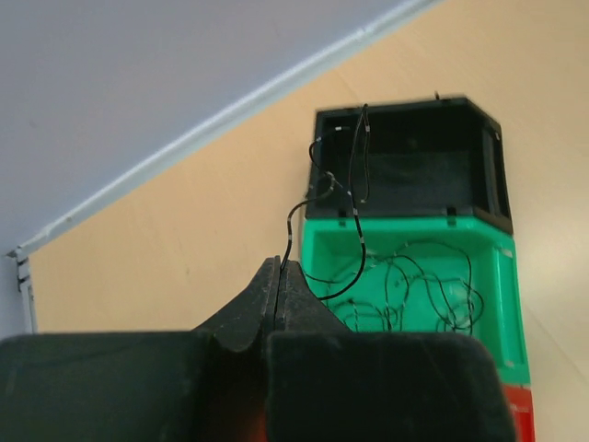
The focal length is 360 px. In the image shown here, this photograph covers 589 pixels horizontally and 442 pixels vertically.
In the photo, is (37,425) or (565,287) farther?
(565,287)

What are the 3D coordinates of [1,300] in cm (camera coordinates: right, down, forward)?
(-41.0, 10.3, 49.4)

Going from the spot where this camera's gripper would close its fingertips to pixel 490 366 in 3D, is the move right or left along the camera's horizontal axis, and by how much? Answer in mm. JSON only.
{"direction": "right", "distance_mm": 24}

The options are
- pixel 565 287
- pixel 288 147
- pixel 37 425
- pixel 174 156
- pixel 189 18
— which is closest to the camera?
pixel 37 425

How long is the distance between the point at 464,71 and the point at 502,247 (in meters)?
0.238

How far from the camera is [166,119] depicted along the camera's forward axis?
1.578 ft

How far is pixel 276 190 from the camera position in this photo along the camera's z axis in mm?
435

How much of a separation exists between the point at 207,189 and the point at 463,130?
305 mm

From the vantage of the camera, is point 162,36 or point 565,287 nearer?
point 565,287

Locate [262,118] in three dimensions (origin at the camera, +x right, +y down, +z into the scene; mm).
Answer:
(-46, -145, 484)

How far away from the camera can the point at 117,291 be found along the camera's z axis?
446mm

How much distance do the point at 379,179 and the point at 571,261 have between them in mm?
194

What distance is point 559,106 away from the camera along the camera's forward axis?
37.7 cm

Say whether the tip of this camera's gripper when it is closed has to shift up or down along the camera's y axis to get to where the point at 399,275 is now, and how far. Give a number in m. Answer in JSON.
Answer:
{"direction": "down", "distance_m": 0.033}

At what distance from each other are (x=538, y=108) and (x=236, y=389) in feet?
1.478

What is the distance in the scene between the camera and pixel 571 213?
336 mm

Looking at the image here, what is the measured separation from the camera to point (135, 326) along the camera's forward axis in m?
0.421

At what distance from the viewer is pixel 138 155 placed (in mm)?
510

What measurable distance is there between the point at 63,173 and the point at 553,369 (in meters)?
0.589

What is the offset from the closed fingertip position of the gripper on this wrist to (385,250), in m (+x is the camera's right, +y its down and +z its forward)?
(0.090, 0.007, 0.196)

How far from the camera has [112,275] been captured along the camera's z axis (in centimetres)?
45.8

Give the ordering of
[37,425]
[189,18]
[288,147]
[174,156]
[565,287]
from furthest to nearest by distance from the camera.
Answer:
[174,156]
[288,147]
[189,18]
[565,287]
[37,425]

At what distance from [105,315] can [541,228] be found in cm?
49.0

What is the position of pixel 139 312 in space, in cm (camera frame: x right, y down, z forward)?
(-18.8, 10.3, 42.6)

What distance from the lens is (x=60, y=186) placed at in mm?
492

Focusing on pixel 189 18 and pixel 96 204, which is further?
pixel 96 204

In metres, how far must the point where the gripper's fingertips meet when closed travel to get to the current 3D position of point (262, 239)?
0.269
